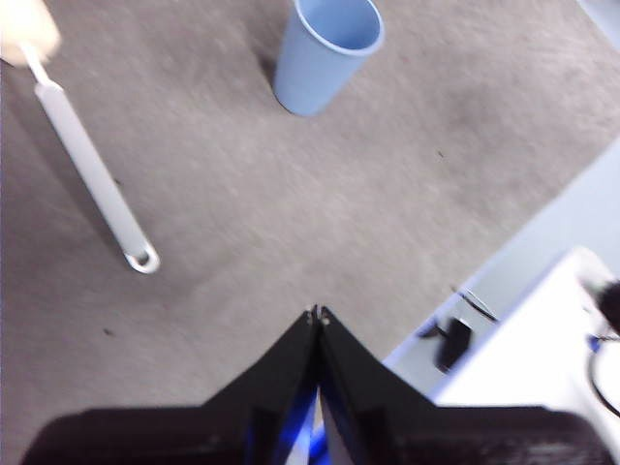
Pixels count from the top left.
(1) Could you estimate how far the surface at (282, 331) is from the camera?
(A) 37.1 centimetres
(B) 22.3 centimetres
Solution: A
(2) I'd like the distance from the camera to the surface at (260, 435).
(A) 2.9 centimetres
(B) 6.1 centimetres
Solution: B
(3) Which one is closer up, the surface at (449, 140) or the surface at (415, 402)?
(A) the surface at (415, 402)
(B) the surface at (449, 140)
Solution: A
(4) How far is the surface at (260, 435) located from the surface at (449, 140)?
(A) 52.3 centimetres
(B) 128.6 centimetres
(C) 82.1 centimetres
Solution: A
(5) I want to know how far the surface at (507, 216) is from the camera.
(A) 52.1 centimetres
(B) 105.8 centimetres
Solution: A
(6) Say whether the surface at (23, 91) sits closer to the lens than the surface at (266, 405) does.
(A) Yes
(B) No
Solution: B
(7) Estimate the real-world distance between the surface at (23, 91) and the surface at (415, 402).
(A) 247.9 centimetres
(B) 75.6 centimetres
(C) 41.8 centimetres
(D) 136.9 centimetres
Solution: C
